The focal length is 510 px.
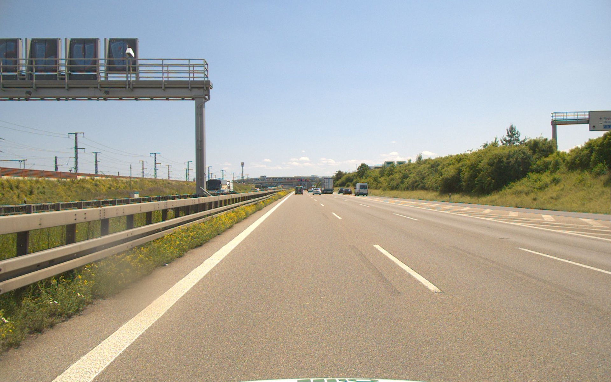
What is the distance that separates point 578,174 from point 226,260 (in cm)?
4690

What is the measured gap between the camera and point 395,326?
561 cm

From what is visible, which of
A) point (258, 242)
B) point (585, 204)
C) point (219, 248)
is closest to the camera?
point (219, 248)

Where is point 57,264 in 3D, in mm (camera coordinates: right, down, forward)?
(-3065, 884, 6225)

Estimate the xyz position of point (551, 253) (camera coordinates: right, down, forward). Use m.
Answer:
(5.59, 1.45, 11.90)

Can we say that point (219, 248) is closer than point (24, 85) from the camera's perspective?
Yes

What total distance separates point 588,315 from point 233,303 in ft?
14.3

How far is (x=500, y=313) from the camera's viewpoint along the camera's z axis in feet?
20.3

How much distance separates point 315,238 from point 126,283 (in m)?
8.01

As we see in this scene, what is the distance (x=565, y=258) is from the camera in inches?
437

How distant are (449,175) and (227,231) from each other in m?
61.1

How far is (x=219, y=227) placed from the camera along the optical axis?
53.1 ft

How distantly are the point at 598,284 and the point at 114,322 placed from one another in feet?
23.8

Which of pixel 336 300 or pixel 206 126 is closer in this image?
pixel 336 300

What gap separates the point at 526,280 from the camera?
8399 millimetres

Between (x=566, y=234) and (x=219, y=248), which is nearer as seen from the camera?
(x=219, y=248)

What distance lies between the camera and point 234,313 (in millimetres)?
6143

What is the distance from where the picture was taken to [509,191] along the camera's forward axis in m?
57.3

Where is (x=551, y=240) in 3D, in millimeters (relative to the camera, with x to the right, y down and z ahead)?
(7067, 1459, 15099)

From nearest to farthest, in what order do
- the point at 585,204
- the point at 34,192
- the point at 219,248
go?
the point at 219,248, the point at 585,204, the point at 34,192

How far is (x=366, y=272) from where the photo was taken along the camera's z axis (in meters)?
9.15

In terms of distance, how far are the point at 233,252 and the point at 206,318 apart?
228 inches

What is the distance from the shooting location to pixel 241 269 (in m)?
9.43
